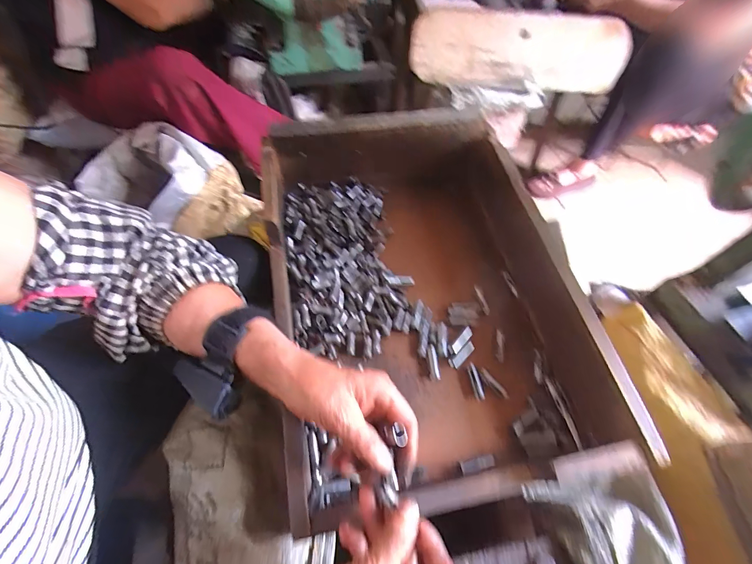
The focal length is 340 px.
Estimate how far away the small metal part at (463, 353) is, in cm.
41.7
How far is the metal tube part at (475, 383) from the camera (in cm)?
40.5
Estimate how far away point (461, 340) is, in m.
0.420
